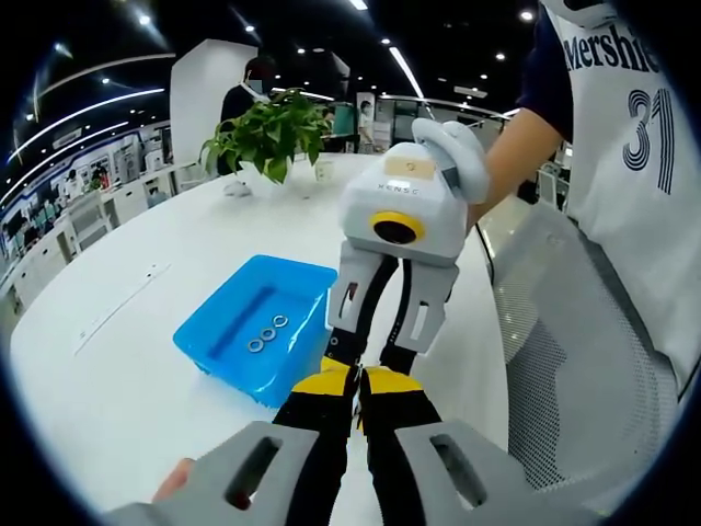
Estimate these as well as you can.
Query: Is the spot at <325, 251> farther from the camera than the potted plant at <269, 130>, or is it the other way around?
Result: The potted plant at <269, 130>
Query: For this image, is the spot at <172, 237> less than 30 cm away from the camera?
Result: No
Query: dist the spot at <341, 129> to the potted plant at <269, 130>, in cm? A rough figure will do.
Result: 136 cm
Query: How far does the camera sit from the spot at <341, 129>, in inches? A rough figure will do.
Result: 64 in
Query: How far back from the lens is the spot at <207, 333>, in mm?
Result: 210 mm
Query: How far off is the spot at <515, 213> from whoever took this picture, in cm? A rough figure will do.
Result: 321 cm
